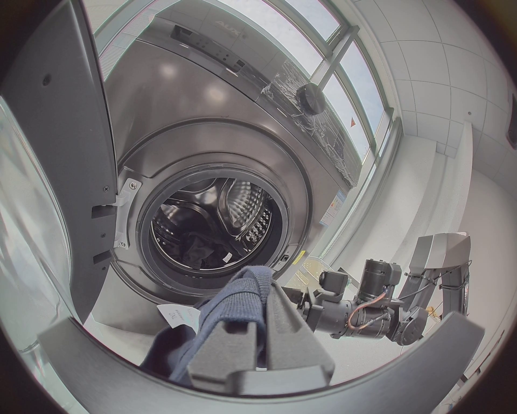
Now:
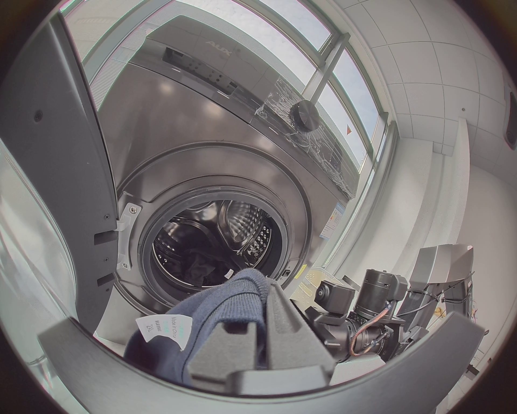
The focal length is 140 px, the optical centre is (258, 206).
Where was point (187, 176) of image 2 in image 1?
[189, 152]
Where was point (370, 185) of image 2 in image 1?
[371, 179]
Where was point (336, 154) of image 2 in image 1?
[340, 140]
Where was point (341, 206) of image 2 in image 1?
[342, 194]
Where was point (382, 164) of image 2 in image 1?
[384, 159]
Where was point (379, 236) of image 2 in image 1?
[377, 231]
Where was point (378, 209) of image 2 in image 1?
[377, 204]
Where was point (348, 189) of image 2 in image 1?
[350, 177]
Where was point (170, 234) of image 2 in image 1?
[169, 217]
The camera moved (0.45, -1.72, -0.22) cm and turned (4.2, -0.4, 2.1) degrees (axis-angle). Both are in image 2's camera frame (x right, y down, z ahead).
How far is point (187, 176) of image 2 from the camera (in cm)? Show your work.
Same point in image 1: (189, 152)
Lens distortion: too large to triangulate
Depth: about 19.4 cm
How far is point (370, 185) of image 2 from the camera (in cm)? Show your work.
Same point in image 1: (371, 179)
Lens distortion: too large to triangulate
Depth: about 182.1 cm
